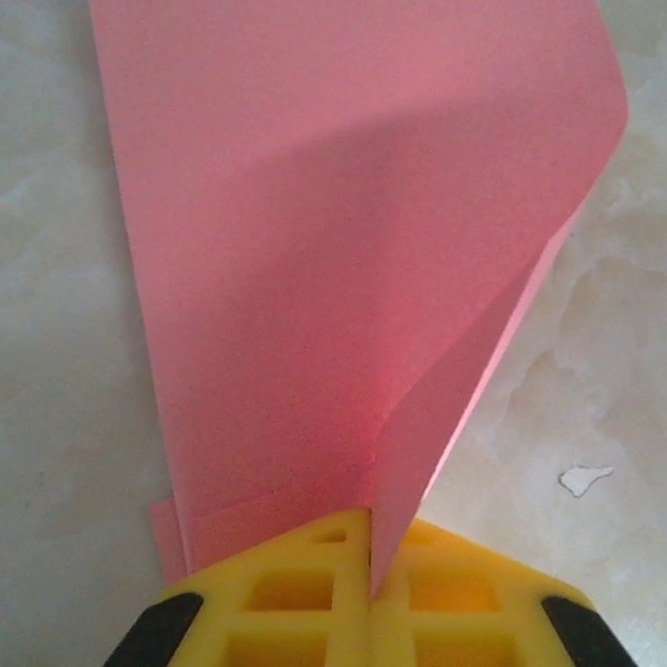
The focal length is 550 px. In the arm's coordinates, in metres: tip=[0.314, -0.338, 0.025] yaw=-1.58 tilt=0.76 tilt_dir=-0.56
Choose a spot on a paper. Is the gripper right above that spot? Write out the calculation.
Paper: at (356, 179)
Where the gripper would land: (348, 529)
Offset right in the picture ≈ -0.001 m
Offset up in the picture ≈ 0.068 m
Picture right, in the arm's axes = (cos(yaw), sin(yaw)) = (cos(-1.58), sin(-1.58)) = (-0.009, -1.000)
Picture up, in the arm's axes = (-sin(yaw), cos(yaw)) = (1.000, -0.009)
Move = offset right · picture right + offset up · picture up = -0.001 · (-0.009, -1.000) + 0.068 · (1.000, -0.009) = (0.068, 0.000) m
Target = tip + move = (0.314, -0.338) + (0.068, 0.000) = (0.382, -0.338) m
Distance to move = √(0.068² + 0.000²) = 0.068 m
Lined up (within 0.02 m)? 0.068 ≥ 0.02, so no
